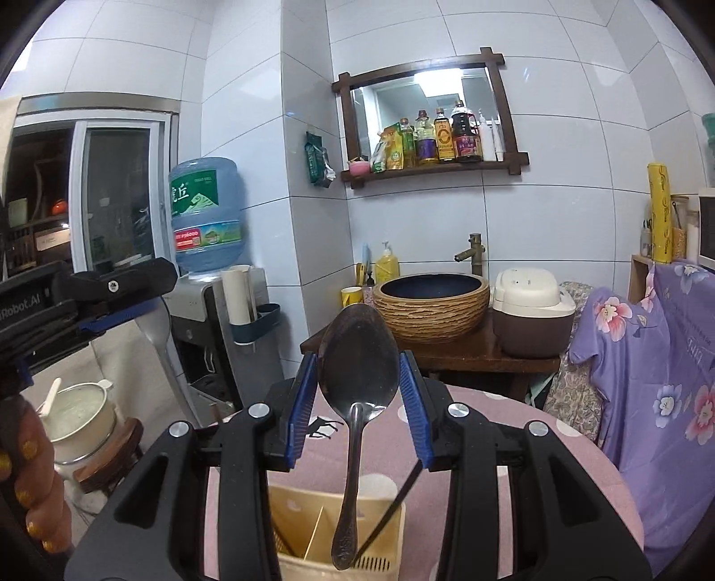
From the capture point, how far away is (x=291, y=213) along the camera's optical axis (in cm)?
85.7

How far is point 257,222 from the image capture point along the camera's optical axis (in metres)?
0.92

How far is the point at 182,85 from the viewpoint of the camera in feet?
2.61

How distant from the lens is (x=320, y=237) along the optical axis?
100.7 cm

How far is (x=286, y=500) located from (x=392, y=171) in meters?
1.04

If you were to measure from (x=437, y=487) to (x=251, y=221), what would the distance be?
96.4 cm

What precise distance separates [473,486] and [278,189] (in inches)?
36.84

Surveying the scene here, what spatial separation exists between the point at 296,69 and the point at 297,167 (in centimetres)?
44.9

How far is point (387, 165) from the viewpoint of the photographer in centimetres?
99.3

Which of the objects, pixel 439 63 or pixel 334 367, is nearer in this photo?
pixel 334 367

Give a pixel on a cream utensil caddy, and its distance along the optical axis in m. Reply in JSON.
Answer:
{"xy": [309, 505], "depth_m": 0.186}

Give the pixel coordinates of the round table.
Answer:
(594, 469)

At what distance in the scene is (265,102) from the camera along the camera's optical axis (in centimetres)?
78.7

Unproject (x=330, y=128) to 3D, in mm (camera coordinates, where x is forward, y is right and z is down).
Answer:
(1052, -119, -702)

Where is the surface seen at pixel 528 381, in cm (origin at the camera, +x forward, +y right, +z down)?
(62.5, 47.1, 25.6)

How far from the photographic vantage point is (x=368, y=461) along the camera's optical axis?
38.1cm

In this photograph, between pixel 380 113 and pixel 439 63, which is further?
pixel 380 113

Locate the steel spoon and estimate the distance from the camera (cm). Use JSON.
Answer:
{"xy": [358, 380], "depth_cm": 11.4}

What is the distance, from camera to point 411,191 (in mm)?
1070

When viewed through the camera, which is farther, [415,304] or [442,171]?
[442,171]
